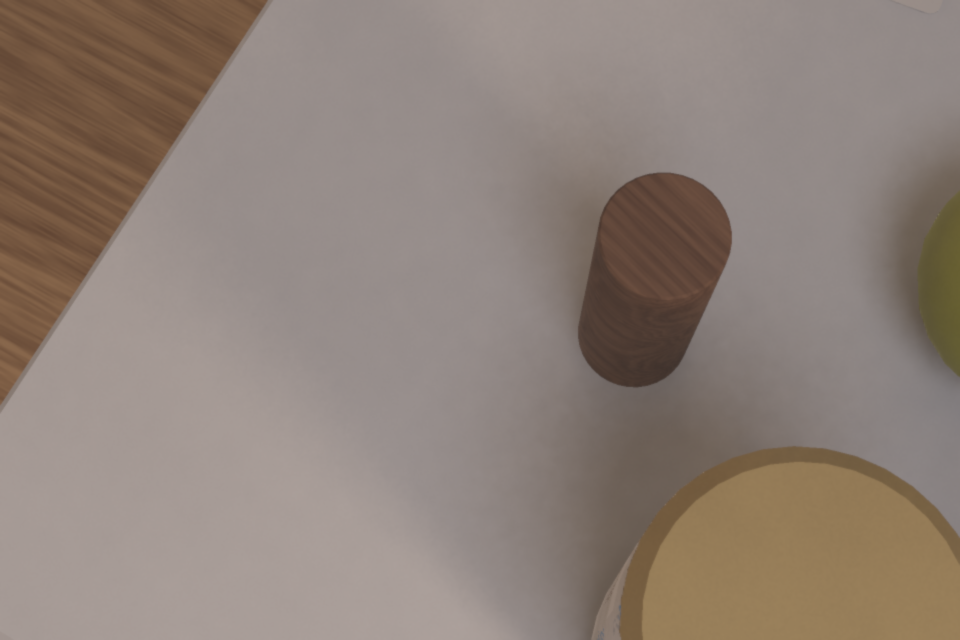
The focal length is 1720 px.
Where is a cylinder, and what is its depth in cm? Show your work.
Location: (651, 277)
Endpoints: (590, 267), (712, 292)
Size in pixels = sqrt((712 - 590)^2 + (292 - 267)^2) = 125 px
True size ≈ 2.9 cm
Distance = focal length * true size / size in pixels = 1720 * 2.9 / 125 = 39.9 cm
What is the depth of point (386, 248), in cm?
47.7
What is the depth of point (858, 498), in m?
0.347
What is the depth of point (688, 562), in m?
0.344
